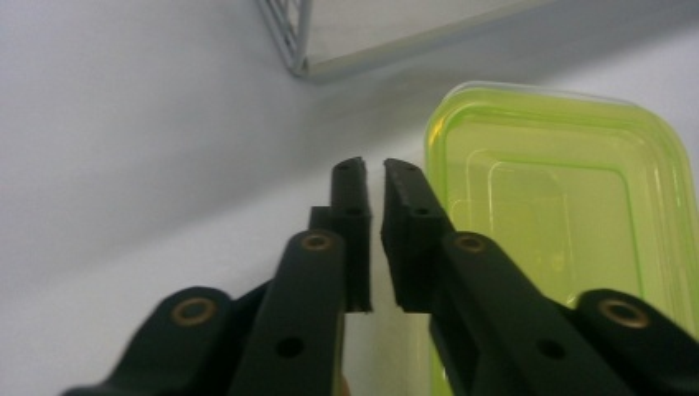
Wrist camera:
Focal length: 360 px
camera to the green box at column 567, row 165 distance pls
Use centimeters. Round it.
18 cm or so.
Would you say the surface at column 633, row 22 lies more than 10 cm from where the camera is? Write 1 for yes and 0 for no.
1
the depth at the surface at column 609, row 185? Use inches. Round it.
About 7 in from the camera.
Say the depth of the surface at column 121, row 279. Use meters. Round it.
It's roughly 0.14 m from the lens.
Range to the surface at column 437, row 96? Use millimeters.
Somewhere near 180 mm.
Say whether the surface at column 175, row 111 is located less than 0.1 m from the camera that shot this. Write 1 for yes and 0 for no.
0
